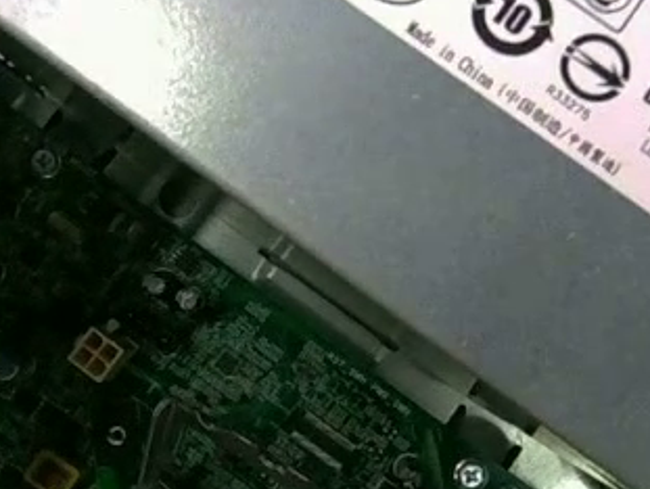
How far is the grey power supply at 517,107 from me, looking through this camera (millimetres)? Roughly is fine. Approx. 69 mm
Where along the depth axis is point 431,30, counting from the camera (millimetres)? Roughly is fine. Approx. 69 mm
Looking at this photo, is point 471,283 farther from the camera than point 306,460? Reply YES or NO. NO
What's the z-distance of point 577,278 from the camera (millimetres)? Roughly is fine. Approx. 67 mm
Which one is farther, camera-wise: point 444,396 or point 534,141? Point 444,396
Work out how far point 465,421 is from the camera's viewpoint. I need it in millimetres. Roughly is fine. Approx. 212 mm
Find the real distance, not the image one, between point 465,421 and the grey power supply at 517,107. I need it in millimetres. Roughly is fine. Approx. 155 mm
